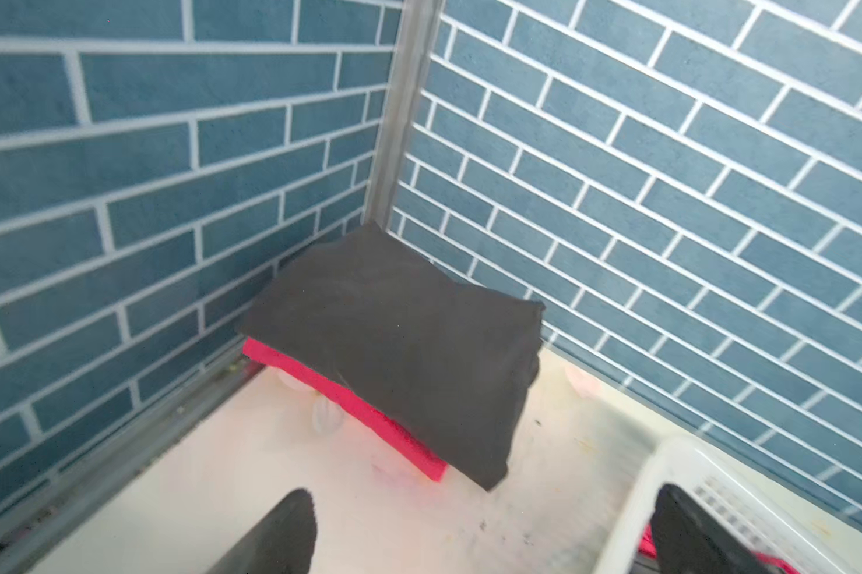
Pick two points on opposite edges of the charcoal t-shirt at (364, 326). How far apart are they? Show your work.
Real size: about 28.2 cm
Edge pixels: (271, 282), (524, 403)
Size in pixels = sqrt((524 - 271)^2 + (403 - 282)^2) = 280 px
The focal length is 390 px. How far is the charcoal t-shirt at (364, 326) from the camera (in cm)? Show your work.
Depth = focal length * real size / size in pixels = 390 * 28.2 / 280 = 39.3 cm
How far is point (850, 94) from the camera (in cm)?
36.3
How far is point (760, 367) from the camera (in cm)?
50.3
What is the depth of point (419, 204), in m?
0.571
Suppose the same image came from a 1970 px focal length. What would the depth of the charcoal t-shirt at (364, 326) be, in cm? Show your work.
Depth = focal length * real size / size in pixels = 1970 * 28.2 / 280 = 198.4 cm
